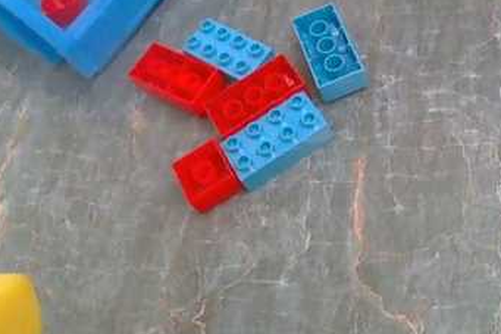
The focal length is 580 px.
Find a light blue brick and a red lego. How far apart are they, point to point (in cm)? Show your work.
Light blue brick: at (291, 130), depth ≈ 35.8 cm
Red lego: at (275, 80), depth ≈ 38.5 cm
Offset in the image plane ≈ 3.3 cm
Depth offset = 38.5 − 35.8 = 2.7 cm
Total distance = √(offset in the image plane² + depth offset²) = √(3.3² + 2.7²) = 4.3 cm
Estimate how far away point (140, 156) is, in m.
0.400
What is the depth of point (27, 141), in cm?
43.1
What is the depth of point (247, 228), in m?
0.352
